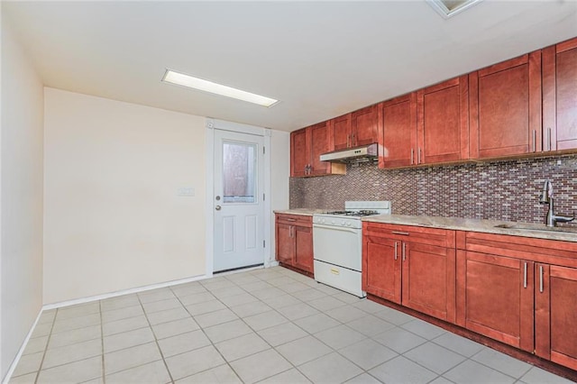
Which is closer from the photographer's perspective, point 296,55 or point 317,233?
point 296,55

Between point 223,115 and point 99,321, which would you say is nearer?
point 99,321

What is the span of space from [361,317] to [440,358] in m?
0.75

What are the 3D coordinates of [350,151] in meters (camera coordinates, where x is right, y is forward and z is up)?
(0.76, 3.45, 0.49)

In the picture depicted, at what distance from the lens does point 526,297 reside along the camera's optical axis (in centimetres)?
189

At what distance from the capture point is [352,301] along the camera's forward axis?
9.86 ft

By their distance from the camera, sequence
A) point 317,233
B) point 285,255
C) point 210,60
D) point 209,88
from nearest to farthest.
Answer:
point 210,60 < point 209,88 < point 317,233 < point 285,255

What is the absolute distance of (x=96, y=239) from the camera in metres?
3.09

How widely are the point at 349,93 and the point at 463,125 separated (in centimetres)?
114

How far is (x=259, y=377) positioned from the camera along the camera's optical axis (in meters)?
1.75

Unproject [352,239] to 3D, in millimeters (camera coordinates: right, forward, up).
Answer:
(713, 3156, -531)

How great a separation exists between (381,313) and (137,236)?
284 cm

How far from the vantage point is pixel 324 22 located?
5.88 feet

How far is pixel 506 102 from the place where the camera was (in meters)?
2.28

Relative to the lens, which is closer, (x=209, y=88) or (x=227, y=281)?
(x=209, y=88)

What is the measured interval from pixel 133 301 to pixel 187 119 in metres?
2.29

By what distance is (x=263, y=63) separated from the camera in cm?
234

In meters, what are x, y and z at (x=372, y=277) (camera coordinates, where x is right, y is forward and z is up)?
(0.88, 2.94, -0.89)

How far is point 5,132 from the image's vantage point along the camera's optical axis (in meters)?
1.77

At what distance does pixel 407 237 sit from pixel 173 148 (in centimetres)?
295

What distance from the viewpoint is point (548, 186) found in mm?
2139

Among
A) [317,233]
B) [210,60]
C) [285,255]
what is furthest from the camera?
[285,255]

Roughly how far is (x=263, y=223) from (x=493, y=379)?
130 inches
